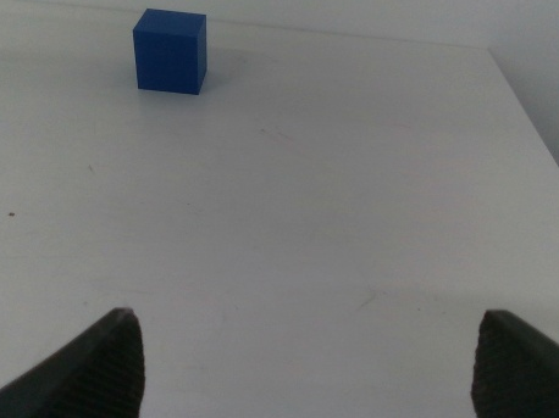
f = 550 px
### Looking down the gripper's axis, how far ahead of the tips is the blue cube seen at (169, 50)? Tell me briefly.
Approximately 36.0 cm.

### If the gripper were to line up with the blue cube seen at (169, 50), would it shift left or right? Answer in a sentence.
That's left.

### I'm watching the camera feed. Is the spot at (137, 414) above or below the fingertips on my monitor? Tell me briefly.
In the image, the spot at (137, 414) is below the fingertips.

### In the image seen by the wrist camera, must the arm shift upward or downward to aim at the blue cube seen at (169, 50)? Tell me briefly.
Up, in the camera frame.

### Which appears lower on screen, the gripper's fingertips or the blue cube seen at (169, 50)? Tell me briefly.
The gripper's fingertips are lower in the image.

